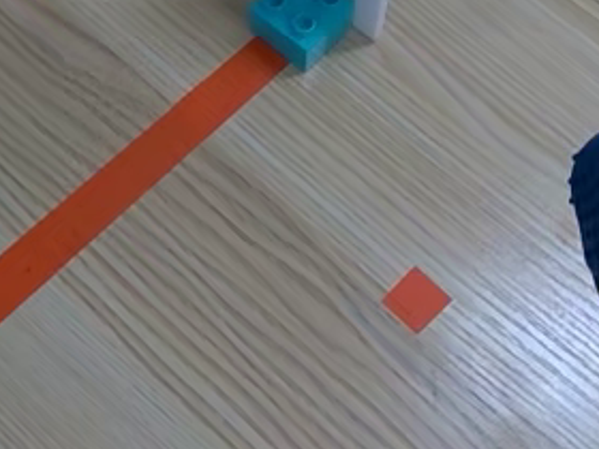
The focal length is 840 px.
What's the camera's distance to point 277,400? It's roughly 12.1 in from the lens.
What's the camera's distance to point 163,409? It's roughly 12.0 in from the lens.
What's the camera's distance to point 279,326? It's roughly 12.5 in from the lens.
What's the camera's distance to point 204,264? It's roughly 12.8 in from the lens.
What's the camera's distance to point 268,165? It's roughly 13.3 in from the lens.
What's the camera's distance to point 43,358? It's roughly 12.2 in from the lens.
